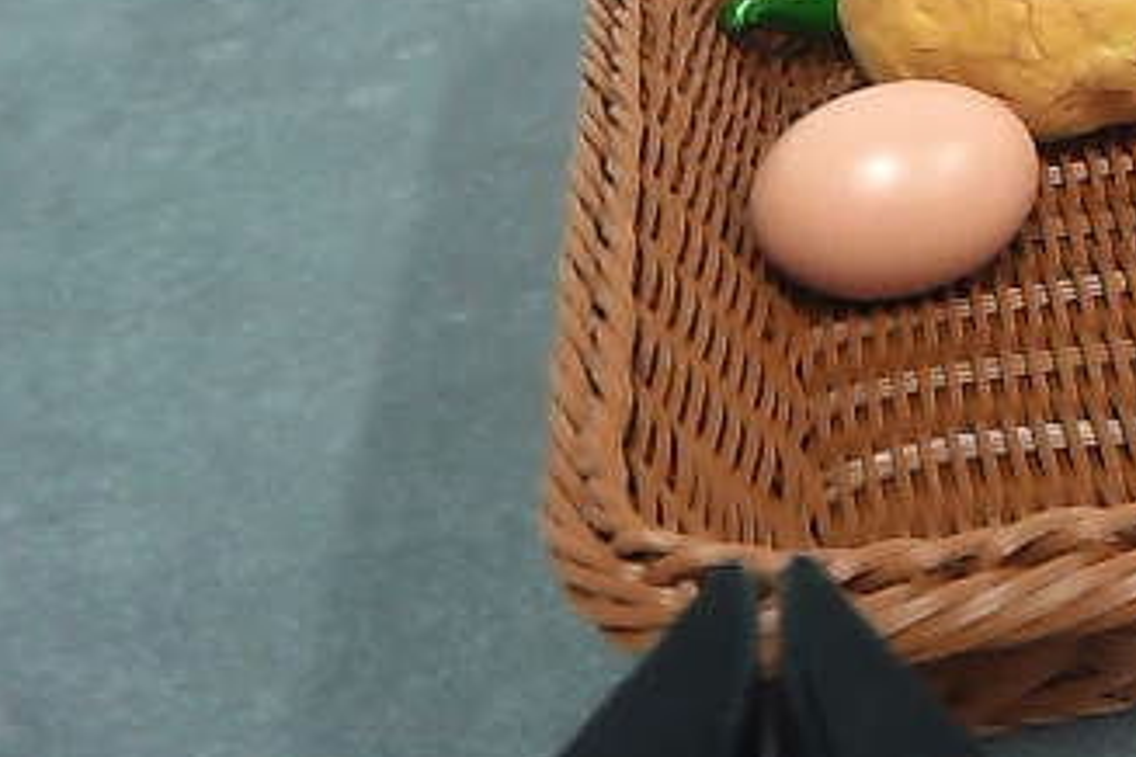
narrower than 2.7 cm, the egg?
no
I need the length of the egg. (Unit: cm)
It comes to about 6.0 cm.
